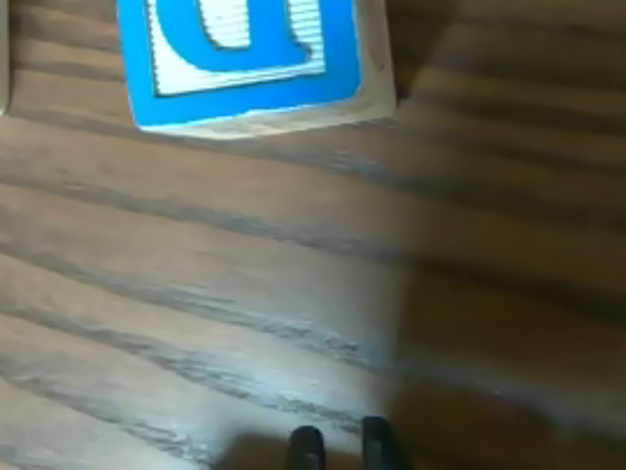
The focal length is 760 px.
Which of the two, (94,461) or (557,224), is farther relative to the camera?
(94,461)

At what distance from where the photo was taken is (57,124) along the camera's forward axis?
0.433 feet

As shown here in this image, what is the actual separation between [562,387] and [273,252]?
0.050 metres

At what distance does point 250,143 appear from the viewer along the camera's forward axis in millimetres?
123

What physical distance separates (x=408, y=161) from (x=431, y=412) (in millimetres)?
40

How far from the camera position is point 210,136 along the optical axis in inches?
4.43

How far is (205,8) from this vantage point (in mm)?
93

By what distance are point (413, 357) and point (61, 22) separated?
82 mm

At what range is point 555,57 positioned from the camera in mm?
111

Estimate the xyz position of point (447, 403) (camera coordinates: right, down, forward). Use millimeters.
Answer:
(21, 26, 119)

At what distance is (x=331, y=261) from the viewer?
0.122 metres

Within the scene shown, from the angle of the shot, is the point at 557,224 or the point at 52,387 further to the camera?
the point at 52,387

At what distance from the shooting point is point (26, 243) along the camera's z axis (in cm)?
13.5

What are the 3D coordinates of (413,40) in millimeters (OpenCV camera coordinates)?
(16, -30, 116)

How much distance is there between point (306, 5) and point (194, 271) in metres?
0.054

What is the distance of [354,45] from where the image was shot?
3.48 inches

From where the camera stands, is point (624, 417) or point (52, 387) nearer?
point (624, 417)

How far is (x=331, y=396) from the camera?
0.124 metres

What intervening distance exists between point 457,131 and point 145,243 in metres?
0.055

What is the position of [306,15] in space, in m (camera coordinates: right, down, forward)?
(-0.001, -0.026, 0.090)
